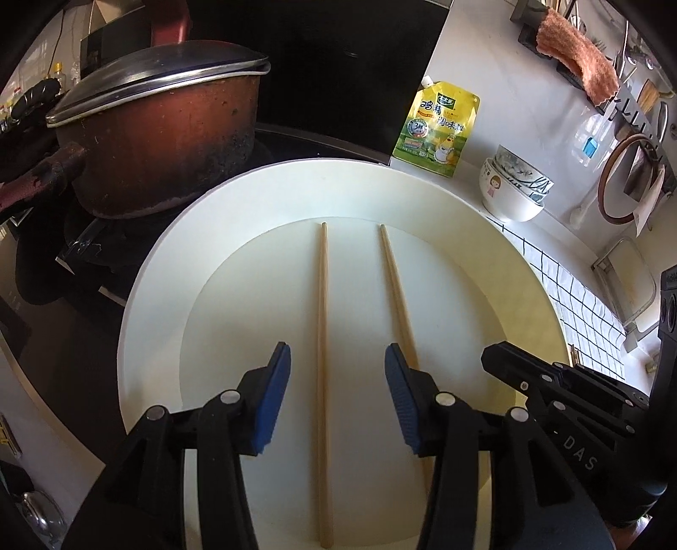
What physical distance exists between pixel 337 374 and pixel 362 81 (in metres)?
0.389

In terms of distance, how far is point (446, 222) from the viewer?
22.5 cm

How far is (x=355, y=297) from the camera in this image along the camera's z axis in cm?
19.0

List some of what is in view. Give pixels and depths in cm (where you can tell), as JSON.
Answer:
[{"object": "lidded reddish pot", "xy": [161, 127], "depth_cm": 10.0}, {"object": "yellow seasoning pouch", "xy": [440, 127], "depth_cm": 37.3}, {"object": "big cream basin", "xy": [169, 254], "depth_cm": 11.9}, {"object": "white checked cloth", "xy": [563, 296]}]

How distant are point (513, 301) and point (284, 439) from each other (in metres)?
0.216

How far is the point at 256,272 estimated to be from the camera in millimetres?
182

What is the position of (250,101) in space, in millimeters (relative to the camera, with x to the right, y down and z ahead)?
(-64, -133, 147)

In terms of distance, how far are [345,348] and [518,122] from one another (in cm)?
50.9

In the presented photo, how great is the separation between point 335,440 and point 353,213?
0.615 ft

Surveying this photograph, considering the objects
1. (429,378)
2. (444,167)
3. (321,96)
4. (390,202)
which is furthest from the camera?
(444,167)

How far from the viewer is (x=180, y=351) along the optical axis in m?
0.135

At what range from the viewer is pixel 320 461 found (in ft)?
0.390

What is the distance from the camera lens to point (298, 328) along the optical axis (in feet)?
0.543

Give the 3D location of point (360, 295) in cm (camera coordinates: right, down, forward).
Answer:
(1.6, 0.8, 19.2)

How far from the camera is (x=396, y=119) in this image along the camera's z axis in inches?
13.31

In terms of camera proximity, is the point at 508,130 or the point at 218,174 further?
the point at 508,130

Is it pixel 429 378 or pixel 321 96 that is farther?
pixel 321 96

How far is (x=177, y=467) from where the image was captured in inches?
2.11
